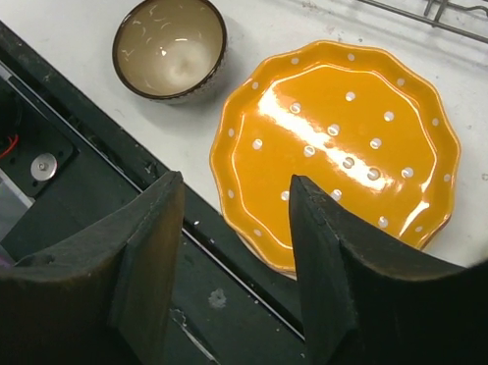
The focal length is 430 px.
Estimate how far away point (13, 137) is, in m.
0.454
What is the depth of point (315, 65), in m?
0.377
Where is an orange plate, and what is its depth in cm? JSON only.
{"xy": [334, 117], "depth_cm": 36.3}
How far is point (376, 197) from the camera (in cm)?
33.9
